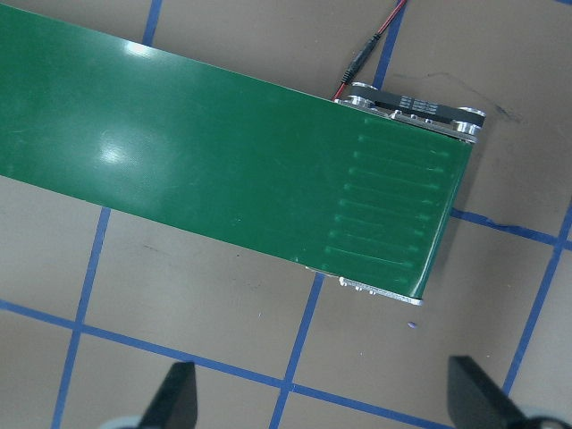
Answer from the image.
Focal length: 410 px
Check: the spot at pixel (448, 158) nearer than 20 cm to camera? no
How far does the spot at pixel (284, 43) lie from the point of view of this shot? roughly 42.4 cm
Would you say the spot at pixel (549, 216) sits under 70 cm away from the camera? yes
